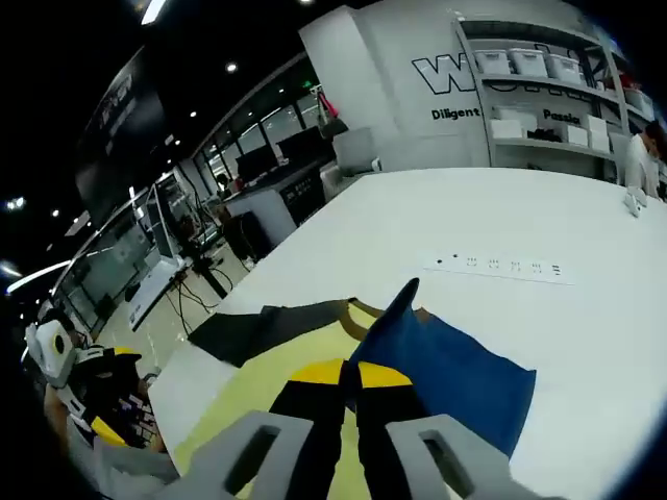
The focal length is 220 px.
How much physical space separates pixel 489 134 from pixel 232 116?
15.709ft

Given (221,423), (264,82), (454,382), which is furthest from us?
(264,82)

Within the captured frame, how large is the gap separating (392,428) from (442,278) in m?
0.326

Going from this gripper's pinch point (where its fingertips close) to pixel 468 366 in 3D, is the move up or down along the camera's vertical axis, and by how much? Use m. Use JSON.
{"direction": "down", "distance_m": 0.068}

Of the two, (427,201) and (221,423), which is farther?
(427,201)

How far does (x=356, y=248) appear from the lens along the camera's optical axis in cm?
50.2

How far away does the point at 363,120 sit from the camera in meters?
2.021

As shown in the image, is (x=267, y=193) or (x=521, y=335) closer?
(x=521, y=335)

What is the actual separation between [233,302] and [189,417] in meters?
0.306

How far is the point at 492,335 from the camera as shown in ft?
0.746

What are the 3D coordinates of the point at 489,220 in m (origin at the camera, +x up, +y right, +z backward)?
(0.093, 0.329, -0.421)

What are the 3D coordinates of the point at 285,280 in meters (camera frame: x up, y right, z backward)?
(-0.046, -0.140, -0.493)

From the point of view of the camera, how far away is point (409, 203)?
23.90 inches

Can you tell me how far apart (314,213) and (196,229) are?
9.725 ft

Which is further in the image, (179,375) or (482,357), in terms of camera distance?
(179,375)

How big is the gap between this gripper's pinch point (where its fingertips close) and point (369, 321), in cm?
19.5

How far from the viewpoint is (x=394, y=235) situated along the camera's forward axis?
0.494 metres

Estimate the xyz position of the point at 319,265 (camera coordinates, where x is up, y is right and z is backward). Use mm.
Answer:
(-10, -59, -497)

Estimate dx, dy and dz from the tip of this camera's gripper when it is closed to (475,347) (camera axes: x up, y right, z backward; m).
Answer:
(-0.051, 0.148, -0.092)

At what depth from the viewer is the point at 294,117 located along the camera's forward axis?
3109mm

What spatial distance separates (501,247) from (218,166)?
6231mm

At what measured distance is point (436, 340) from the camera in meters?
0.251

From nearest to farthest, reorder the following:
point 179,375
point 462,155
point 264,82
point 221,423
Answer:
point 221,423 → point 179,375 → point 462,155 → point 264,82

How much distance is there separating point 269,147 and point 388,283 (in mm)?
2918

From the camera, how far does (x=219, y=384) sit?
29.3cm

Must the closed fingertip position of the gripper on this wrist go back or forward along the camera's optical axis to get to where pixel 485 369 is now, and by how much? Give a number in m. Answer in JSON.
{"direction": "forward", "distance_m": 0.067}

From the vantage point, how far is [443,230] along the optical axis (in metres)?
0.445
